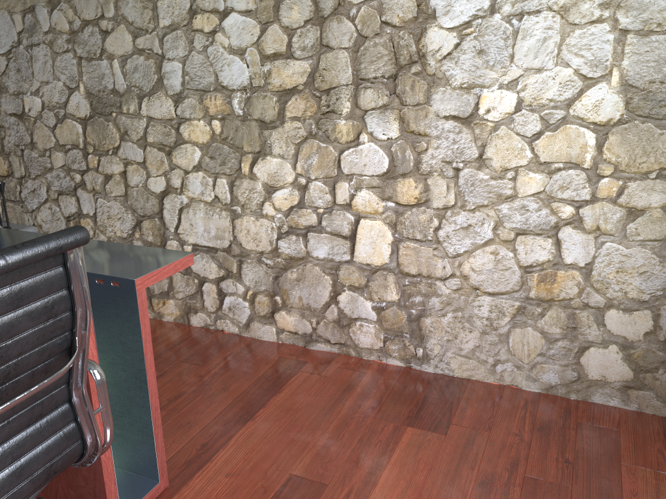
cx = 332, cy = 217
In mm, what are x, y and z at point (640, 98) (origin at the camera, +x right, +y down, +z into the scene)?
(1048, -406, 1963)

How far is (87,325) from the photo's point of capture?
47.0 inches

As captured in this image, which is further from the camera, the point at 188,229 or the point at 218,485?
the point at 188,229

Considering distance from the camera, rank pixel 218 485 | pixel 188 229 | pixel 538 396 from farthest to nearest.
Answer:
pixel 188 229, pixel 538 396, pixel 218 485

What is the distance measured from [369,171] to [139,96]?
126cm

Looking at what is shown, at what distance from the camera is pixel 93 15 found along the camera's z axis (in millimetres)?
2861

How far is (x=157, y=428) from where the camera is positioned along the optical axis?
181cm

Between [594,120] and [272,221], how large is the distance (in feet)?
4.69

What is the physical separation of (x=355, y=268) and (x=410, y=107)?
2.47 ft

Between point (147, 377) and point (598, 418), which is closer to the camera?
point (147, 377)

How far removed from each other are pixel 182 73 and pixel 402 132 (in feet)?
3.67

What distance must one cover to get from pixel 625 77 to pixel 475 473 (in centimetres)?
143

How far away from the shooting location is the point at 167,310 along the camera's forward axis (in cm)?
312

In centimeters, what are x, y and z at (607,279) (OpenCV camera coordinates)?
(102, 23, 214)

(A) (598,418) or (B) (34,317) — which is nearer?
(B) (34,317)

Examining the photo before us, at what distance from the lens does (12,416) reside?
1144mm

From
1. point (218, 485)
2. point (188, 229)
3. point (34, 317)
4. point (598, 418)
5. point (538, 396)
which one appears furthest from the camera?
point (188, 229)

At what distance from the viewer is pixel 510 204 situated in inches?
87.6

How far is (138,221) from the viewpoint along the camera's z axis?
307cm

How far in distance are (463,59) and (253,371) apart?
1.60 m

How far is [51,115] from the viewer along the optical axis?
3.15m

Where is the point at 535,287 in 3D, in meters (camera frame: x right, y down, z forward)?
(0.80, 0.28, 2.26)

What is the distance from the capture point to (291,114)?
2.53 m
